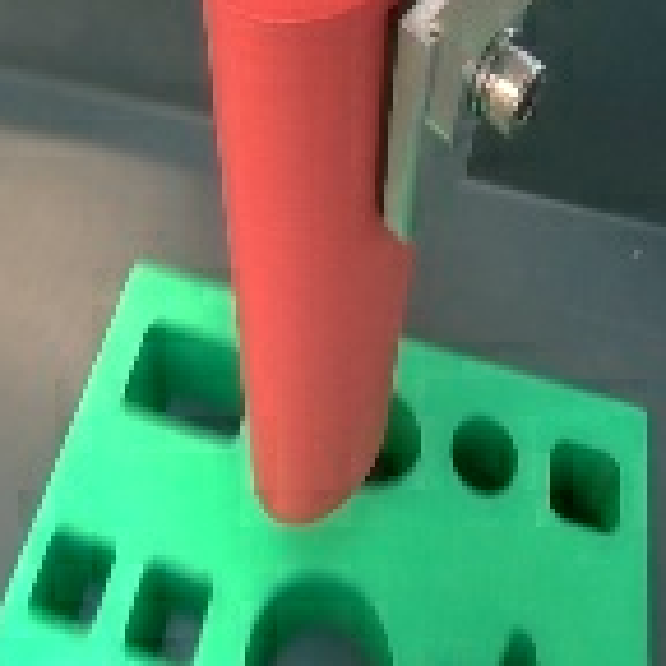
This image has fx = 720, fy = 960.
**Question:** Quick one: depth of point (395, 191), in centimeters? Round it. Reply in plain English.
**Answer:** The camera is separated from point (395, 191) by 13 cm.

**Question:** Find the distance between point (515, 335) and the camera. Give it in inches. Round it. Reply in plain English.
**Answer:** Seen from the camera, point (515, 335) lies at a depth of 15 in.

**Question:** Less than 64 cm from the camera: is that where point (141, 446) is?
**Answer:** Yes

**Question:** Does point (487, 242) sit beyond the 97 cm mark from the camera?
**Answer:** No

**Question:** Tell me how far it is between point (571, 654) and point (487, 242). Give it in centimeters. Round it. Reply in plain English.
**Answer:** Straight-line distance, point (571, 654) to point (487, 242): 19 cm.

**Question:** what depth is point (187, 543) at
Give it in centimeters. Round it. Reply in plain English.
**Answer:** Point (187, 543) is at a depth of 28 cm.

